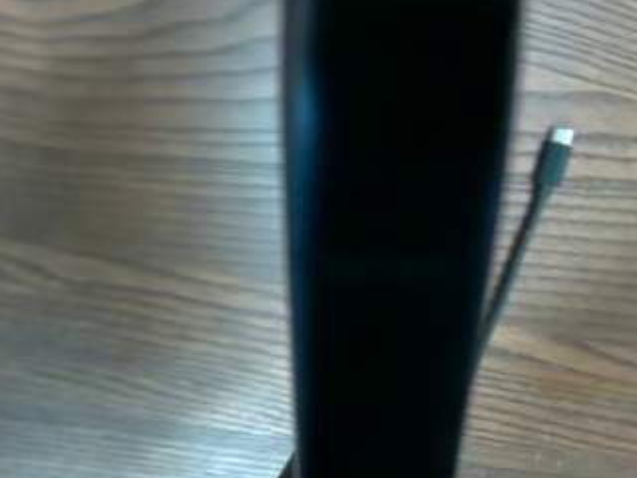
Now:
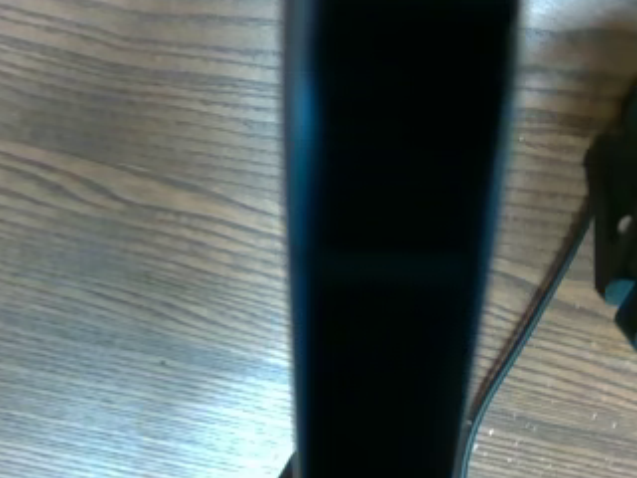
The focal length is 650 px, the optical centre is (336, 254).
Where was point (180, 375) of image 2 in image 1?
[128, 447]
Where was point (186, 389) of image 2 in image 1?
[135, 460]
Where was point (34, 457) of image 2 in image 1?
out of view
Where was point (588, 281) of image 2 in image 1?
[521, 327]
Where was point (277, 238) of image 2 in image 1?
[217, 305]
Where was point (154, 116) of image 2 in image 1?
[89, 196]
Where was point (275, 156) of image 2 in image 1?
[211, 227]
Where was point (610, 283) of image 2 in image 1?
moved
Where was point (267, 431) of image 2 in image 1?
out of view
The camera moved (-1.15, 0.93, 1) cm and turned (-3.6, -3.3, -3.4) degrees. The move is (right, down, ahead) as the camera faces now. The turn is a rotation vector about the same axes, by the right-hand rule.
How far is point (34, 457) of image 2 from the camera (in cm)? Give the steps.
In image 1: out of view, so can't triangulate
Estimated depth ≈ 29.7 cm
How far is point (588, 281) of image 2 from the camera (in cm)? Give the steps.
In image 1: (521, 327)
Lens distortion: small
With the camera's turn undone = (521, 327) rotated by (3.6, 3.3, 3.4) degrees = (557, 299)
Disparity in x = 557 − 588 = -31 px
Pixels from centre = 557 − 336 = 221 px
Depth = (focal length × move right − pixels from centre × move ahead) ÷ disparity = (650 × (-1.15) − 221 × 1) ÷ (-31) = (-747.5 − 221) ÷ (-31) = -968.5 ÷ (-31) = 31.2 cm
